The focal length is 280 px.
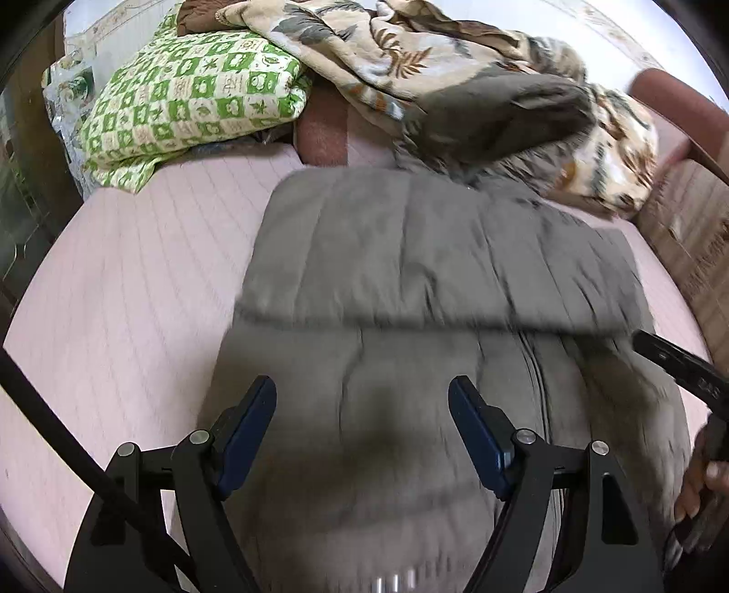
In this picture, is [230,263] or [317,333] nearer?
[317,333]

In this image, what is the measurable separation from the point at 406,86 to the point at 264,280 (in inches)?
14.45

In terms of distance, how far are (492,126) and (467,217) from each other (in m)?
0.205

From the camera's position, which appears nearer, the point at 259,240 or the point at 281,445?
the point at 281,445

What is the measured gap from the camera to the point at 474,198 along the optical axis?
9.88 inches

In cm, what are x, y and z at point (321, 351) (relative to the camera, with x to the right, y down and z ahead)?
(-2.9, 3.3, 19.1)

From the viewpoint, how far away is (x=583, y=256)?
0.712ft

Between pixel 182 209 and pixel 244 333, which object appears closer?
pixel 244 333

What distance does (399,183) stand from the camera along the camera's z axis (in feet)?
0.819

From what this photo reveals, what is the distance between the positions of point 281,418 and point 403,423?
0.077m

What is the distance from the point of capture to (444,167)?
337mm

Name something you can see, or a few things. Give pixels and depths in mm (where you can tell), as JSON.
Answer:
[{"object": "leaf-print blanket", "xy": [387, 50]}, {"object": "pink quilted bed", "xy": [137, 283], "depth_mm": 249}, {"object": "grey-olive puffy jacket", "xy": [433, 256], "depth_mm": 197}, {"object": "green checked pillow", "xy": [192, 101], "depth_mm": 273}]

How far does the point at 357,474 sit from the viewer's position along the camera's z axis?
0.471 feet

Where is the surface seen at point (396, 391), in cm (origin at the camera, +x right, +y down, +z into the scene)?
(2.2, 5.7, 17.8)

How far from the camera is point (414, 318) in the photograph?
0.616ft

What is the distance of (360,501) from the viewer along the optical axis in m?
0.133

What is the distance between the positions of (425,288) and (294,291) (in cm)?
9.2

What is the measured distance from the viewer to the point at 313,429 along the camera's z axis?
158 mm
